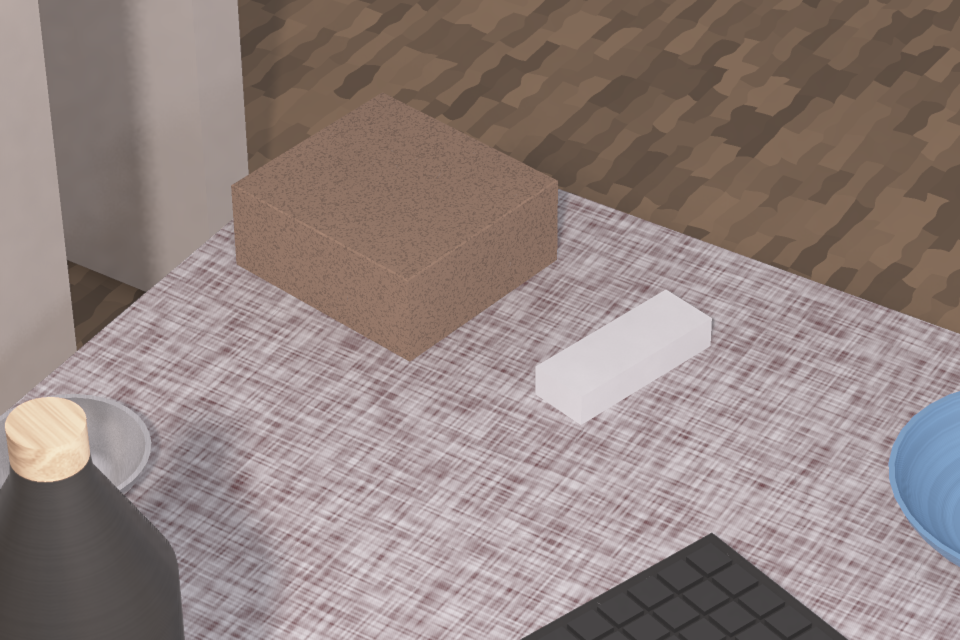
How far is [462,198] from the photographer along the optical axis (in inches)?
66.63

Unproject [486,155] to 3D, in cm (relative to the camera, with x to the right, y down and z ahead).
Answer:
(0.4, -9.2, 172.5)

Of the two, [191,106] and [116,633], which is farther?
[191,106]

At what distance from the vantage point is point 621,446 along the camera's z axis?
1.61 meters

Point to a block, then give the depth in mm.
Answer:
[623, 356], 1642 mm

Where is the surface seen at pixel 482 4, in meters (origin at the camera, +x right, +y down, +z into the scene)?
(0.003, -0.329, 3.234)

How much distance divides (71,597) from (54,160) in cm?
93.0

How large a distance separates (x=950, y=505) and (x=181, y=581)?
38.9 centimetres

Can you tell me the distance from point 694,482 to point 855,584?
0.354 ft

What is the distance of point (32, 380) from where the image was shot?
6.955 ft

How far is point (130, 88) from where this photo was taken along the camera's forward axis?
8.866 feet

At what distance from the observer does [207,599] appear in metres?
1.52

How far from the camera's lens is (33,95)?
6.592ft

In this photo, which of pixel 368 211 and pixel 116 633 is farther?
pixel 368 211

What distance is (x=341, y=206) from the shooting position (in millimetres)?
1687

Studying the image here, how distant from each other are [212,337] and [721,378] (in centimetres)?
27.8

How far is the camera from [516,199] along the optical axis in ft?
5.55

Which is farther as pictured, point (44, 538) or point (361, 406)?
point (361, 406)
